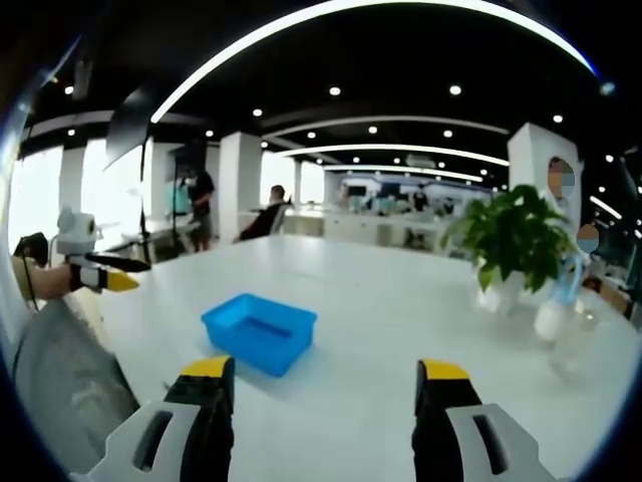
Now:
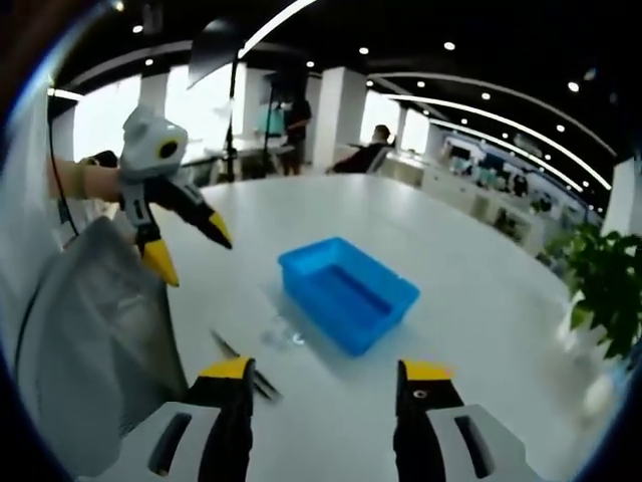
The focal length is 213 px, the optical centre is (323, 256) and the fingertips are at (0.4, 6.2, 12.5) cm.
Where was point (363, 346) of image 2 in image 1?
[284, 369]
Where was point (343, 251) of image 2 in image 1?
[252, 303]
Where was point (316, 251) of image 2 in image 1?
[230, 307]
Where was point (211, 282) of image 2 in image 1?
[150, 349]
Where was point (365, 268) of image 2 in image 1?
[272, 311]
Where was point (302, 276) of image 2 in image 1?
[223, 329]
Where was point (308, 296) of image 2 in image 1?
[231, 342]
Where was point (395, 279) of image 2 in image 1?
[296, 312]
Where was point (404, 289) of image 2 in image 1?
[304, 316]
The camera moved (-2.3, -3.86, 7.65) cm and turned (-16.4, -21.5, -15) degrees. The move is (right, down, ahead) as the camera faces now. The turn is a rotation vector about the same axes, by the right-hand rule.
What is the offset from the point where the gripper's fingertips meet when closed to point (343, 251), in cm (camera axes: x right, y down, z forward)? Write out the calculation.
Match in image 1: (252, 303)
Lens distortion: too large to triangulate
Depth ≈ 35.2 cm
Right of the camera = (x - centre x) * depth / focal length = (343 - 323) * 35.2 / 213 = 3.3 cm
Down from the camera = (y - centre y) * depth / focal length = (251 - 256) * 35.2 / 213 = -0.8 cm
From the fingertips = (right, down, depth) - fingertips = (3.3, -0.8, 35.2) - (0.4, 6.2, 12.5) = (2.9, -7.0, 22.7) cm
Is that point where the fingertips would close? no
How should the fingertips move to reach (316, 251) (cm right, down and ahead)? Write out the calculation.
Match in image 1: (230, 307)
Lens distortion: too large to triangulate
Depth ≈ 33.5 cm
Right of the camera = (x - centre x) * depth / focal length = (316 - 323) * 33.5 / 213 = -1.1 cm
Down from the camera = (y - centre y) * depth / focal length = (251 - 256) * 33.5 / 213 = -0.8 cm
From the fingertips = (right, down, depth) - fingertips = (-1.1, -0.8, 33.5) - (0.4, 6.2, 12.5) = (-1.5, -7.0, 21.0) cm
Is that point where the fingertips would close? no
